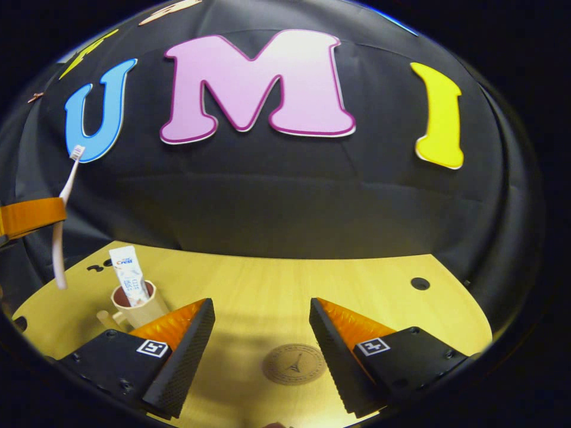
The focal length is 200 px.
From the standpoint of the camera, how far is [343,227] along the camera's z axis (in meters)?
0.43

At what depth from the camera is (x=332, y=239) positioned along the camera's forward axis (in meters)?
0.45

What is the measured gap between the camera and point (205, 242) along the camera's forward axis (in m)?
0.47

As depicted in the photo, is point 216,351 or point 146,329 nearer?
point 146,329

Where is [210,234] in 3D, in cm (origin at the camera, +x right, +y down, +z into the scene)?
(-18.7, 5.8, 44.9)

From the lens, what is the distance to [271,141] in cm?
32.0

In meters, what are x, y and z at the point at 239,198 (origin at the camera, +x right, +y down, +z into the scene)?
(-0.094, -0.037, 0.386)

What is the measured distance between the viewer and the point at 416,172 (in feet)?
1.13

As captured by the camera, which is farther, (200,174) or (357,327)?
(200,174)

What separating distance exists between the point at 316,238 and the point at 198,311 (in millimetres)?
367

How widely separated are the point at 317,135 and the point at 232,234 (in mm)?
315

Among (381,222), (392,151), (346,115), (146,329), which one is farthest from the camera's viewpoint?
(381,222)

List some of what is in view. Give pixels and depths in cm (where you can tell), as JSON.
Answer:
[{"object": "toothpaste", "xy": [128, 276], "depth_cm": 20.2}, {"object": "coaster", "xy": [293, 364]}, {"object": "desktop", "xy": [247, 285], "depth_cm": 39.0}, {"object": "cup", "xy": [141, 310], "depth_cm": 17.2}, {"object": "brush", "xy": [58, 252]}]

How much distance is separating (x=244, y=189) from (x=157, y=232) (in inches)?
12.18

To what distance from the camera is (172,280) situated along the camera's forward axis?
377mm

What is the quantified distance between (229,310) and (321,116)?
1.439ft

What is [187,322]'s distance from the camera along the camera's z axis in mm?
93

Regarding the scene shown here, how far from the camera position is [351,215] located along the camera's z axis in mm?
408
